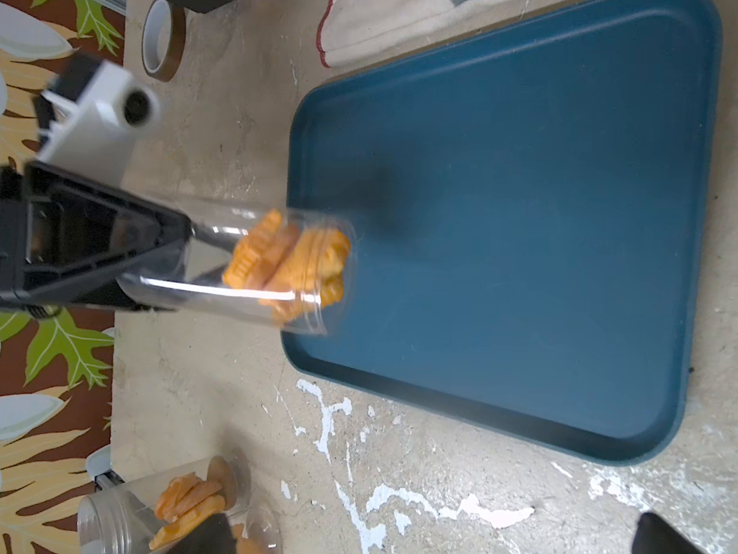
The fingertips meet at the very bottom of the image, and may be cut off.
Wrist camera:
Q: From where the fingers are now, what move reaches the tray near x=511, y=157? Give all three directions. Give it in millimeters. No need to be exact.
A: right: 46 millimeters / up: 54 millimeters / forward: 194 millimeters
